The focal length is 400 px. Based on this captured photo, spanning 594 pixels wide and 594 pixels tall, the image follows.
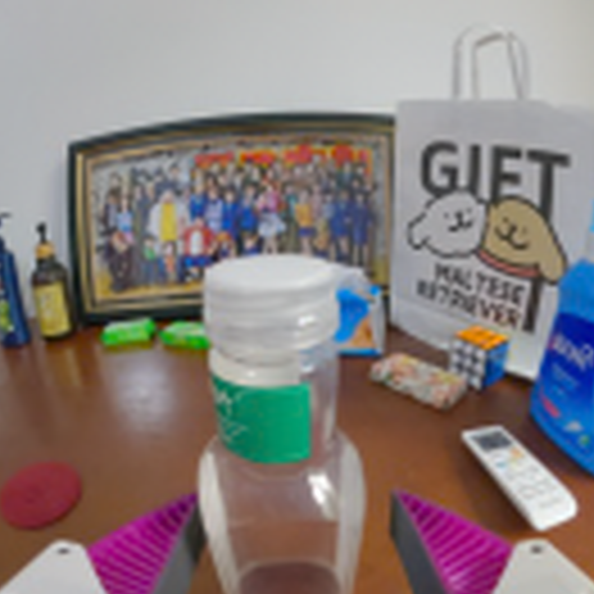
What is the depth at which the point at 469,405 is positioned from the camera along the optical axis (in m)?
0.395

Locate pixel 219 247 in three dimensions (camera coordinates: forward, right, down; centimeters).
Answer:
(66.0, -13.0, -8.6)

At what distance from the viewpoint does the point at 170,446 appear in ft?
1.126

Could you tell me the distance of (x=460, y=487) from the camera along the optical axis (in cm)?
28.0

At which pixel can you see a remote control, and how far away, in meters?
(519, 473), 0.258 meters

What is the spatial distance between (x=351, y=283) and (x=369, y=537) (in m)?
0.338

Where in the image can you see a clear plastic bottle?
[283, 478]

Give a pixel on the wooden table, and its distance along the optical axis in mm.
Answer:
[111, 410], 399 mm

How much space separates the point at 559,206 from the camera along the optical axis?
0.358 m

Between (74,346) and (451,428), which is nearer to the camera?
(451,428)

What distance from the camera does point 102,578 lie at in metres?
0.073

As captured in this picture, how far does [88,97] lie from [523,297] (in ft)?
2.681

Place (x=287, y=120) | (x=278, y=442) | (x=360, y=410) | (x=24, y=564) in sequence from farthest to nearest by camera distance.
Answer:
(x=287, y=120) → (x=360, y=410) → (x=24, y=564) → (x=278, y=442)

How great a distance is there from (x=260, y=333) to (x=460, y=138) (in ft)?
1.529

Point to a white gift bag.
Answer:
(491, 228)

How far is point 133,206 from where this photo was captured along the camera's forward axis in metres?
0.643

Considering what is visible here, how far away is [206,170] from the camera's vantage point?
645 mm

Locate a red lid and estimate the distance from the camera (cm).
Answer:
(43,496), 25.8 cm

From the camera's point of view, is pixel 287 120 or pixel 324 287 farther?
pixel 287 120

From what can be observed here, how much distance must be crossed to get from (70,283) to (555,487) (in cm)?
74.8

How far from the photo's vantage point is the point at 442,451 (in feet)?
1.071

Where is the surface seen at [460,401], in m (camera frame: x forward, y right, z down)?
(0.405, 0.183, 0.112)
